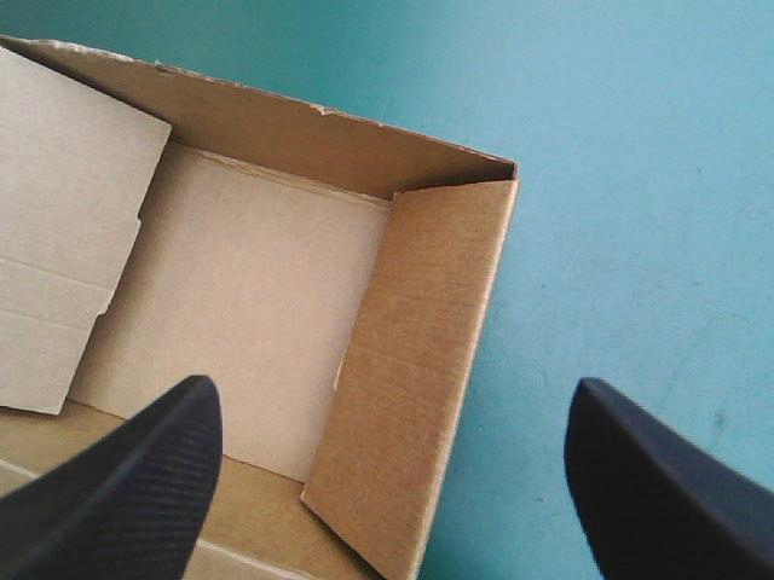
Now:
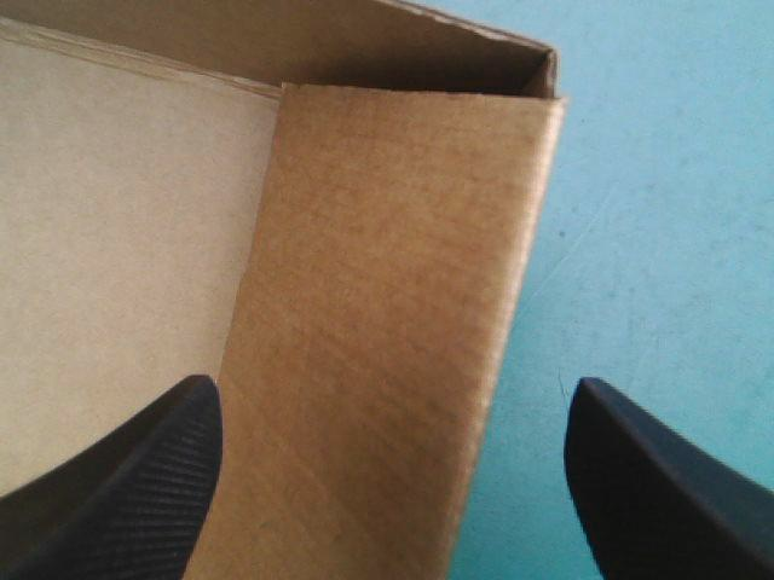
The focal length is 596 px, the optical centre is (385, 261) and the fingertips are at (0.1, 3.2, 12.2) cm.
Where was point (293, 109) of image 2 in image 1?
[396, 209]
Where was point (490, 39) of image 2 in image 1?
[490, 160]
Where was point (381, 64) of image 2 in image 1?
[444, 177]
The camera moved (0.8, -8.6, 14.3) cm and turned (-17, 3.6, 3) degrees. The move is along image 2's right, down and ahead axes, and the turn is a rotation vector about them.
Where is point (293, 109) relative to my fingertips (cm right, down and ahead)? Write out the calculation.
Same point in image 1: (396, 209)
Lens distortion: small
Without the rotation = (396, 209) rotated by (17, -3.6, -3) degrees = (350, 21)
Shift in y = 21 − 109 = -88 px
Pixels from centre = 21 − 261 = -240 px
Depth = (focal length × move down − pixels from centre × move ahead) / shift = (596 × (-8.6) − (-240) × 14.3) / (-88) = (-5125.6 − (-3432)) / (-88) = -1693.6 / (-88) = 19.2 cm
Right of the camera = (x − centre x) × depth / focal length = (293 − 385) × 19.2 / 596 = -3.0 cm
Down from the camera = (y − centre y) × depth / focal length = (109 − 261) × 19.2 / 596 = -4.9 cm
Offset = (right, down, depth) − fingertips = (-3.0, -4.9, 19.2) − (0.1, 3.2, 12.2) = (-3.1, -8.1, 7.0) cm
If I closed now, would that point be between the fingertips? no
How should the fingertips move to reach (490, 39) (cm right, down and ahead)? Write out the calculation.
Same point in image 1: (490, 160)
Lens distortion: small
Without the rotation = (490, 160) rotated by (17, -3.6, -3) degrees = (449, -41)
Shift in y = -41 − 39 = -80 px
Pixels from centre = -41 − 261 = -302 px
Depth = (focal length × move down − pixels from centre × move ahead) / shift = (596 × (-8.6) − (-302) × 14.3) / (-80) = (-5125.6 − (-4318.6)) / (-80) = -807 / (-80) = 10.1 cm
Right of the camera = (x − centre x) × depth / focal length = (490 − 385) × 10.1 / 596 = 1.8 cm
Down from the camera = (y − centre y) × depth / focal length = (39 − 261) × 10.1 / 596 = -3.8 cm
Offset = (right, down, depth) − fingertips = (1.8, -3.8, 10.1) − (0.1, 3.2, 12.2) = (1.7, -7.0, -2.1) cm
If I closed now, would that point be between the fingertips? no
